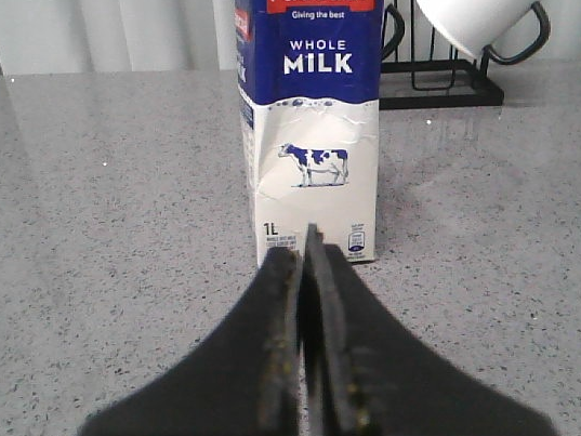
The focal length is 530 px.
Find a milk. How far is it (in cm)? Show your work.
Pixel: (311, 88)
Edges: (240, 96), (378, 90)
Span in pixels = √((378 − 240)² + (96 − 90)²) = 138 px
True span ≈ 7.7 cm
Distance = focal length × true span ÷ span in pixels = 530 × 7.7 ÷ 138 = 29.6 cm
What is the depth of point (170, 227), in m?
0.38
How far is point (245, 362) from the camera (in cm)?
7.1
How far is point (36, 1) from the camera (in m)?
0.68
